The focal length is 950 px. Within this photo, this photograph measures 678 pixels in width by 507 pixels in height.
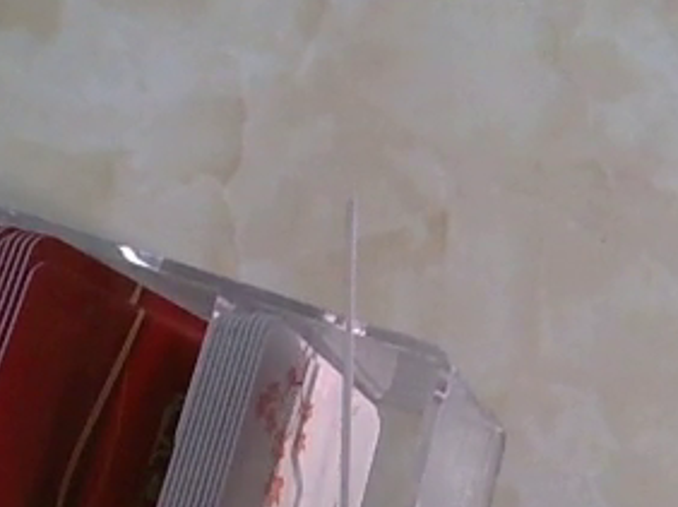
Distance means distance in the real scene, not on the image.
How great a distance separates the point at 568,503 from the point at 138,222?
0.329ft

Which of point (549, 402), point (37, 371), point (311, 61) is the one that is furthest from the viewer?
point (311, 61)

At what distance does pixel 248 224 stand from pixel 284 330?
6.5 centimetres

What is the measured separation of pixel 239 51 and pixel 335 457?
0.340 ft

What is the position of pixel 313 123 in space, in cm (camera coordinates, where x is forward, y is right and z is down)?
(19.9, -0.5, -2.6)

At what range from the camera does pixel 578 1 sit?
0.694ft

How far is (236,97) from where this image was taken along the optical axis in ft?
0.658

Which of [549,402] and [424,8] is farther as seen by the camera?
[424,8]

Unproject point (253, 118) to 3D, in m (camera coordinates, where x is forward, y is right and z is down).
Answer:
(0.199, -0.018, -0.027)

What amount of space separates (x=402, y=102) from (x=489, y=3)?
0.031 meters

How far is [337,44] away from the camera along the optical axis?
20.6cm

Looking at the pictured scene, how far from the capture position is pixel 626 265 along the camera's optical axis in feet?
0.629

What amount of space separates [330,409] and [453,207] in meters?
0.073

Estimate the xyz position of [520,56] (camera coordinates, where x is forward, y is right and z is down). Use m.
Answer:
(0.206, 0.039, -0.042)

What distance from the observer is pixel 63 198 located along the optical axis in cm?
19.2

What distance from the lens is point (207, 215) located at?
0.629ft

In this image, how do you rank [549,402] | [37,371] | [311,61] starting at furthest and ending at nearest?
1. [311,61]
2. [549,402]
3. [37,371]

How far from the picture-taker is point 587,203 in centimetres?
19.6

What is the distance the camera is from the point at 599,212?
19.5 centimetres

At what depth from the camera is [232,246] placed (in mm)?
190

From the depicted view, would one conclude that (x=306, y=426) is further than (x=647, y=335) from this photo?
No

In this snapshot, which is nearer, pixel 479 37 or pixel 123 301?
pixel 123 301

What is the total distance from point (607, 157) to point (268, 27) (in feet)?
0.250
